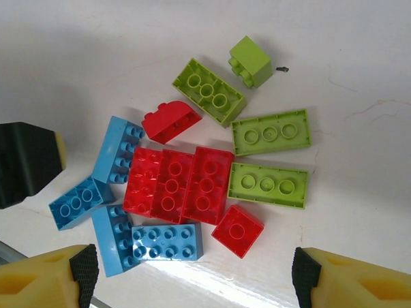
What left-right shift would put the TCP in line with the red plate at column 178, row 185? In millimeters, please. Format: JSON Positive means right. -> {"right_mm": -15}
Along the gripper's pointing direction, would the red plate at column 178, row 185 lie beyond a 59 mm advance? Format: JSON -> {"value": true}
